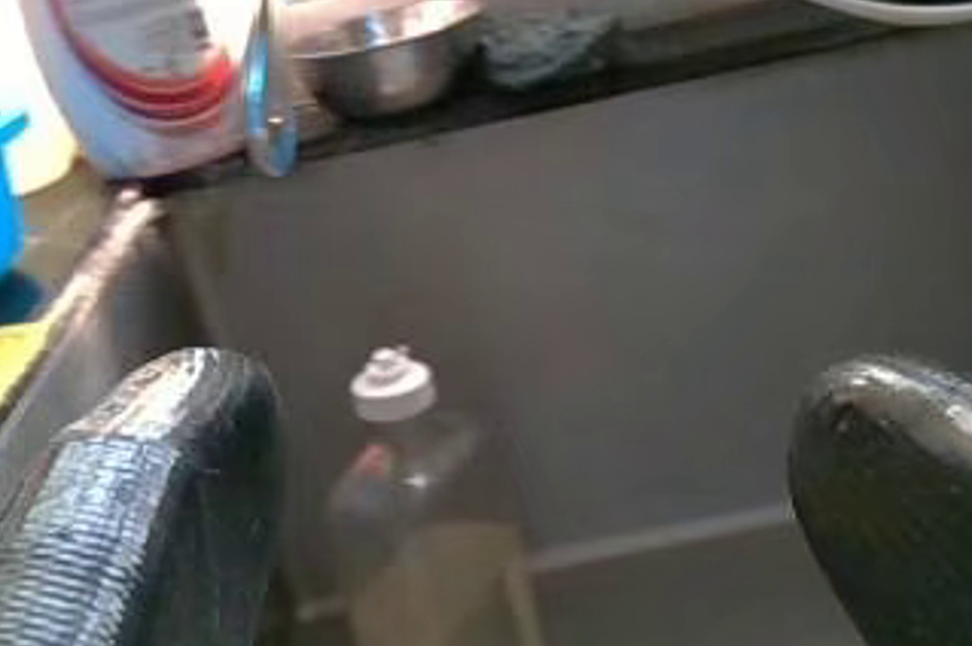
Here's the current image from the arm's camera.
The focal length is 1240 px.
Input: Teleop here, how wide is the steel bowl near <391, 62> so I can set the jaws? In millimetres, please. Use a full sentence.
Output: The steel bowl near <391, 62> is approximately 73 millimeters in width.
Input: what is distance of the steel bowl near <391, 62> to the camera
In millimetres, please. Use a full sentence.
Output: The steel bowl near <391, 62> sits 498 millimeters from the camera.
